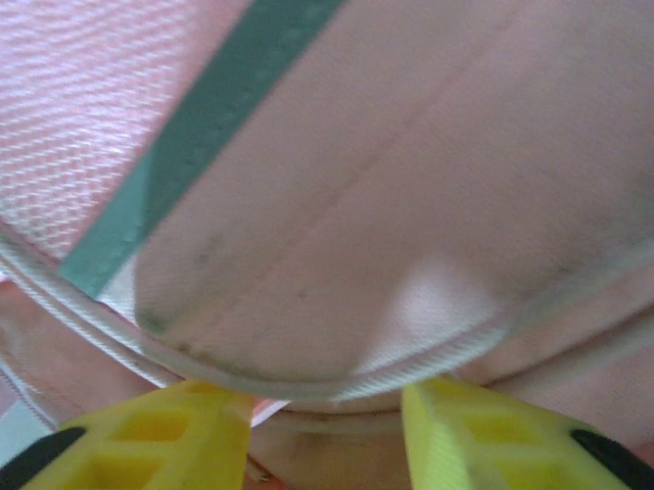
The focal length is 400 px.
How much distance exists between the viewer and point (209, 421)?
2.65 inches

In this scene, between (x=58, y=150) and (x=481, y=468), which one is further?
(x=58, y=150)

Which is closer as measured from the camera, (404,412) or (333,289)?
(333,289)

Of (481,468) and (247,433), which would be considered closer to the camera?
(481,468)

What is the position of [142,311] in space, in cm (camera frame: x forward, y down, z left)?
(7.3, 1.2, 3.3)

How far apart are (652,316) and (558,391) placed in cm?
2.7

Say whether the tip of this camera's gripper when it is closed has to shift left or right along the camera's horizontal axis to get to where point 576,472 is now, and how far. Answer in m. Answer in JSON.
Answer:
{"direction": "right", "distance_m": 0.033}

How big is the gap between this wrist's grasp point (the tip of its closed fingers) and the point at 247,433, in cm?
2.1

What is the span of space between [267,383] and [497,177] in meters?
0.058

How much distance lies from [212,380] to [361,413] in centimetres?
3.9

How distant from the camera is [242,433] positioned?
0.265ft

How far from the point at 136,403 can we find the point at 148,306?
18 millimetres

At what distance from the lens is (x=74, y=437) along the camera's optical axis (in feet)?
0.203

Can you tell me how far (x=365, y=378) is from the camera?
71 millimetres

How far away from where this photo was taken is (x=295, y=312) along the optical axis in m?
0.071

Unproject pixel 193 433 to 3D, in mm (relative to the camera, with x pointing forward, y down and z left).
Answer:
(64, 30, 21)

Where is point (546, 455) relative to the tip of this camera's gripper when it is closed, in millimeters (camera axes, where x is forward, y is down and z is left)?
(-35, -3, -31)

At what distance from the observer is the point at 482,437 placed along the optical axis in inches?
2.82

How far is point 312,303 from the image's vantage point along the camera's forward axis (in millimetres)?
71

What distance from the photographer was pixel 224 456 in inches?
2.69

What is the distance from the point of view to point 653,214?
0.062 m

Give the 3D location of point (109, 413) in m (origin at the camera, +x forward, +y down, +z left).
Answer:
(0.069, 0.029, 0.038)
